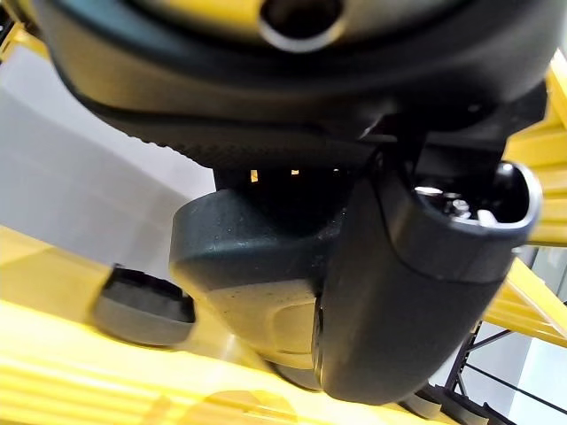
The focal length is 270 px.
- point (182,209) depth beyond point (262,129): 0.052m
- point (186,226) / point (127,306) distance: 0.261m
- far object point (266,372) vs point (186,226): Point (266,372)
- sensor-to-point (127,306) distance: 0.296m
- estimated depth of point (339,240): 0.073m
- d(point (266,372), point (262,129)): 0.369m
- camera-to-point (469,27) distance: 0.038m
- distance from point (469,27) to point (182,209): 0.100m
